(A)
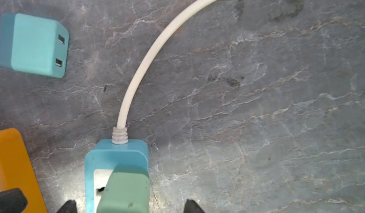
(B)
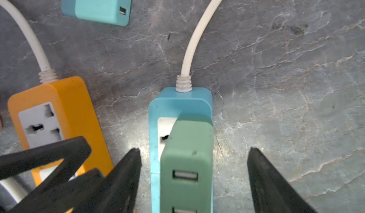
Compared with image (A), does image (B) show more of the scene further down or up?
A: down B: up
A
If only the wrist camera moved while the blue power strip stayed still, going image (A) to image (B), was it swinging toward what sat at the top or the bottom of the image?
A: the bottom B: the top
A
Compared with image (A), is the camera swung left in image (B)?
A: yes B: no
A
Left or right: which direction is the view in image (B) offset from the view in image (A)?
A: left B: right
A
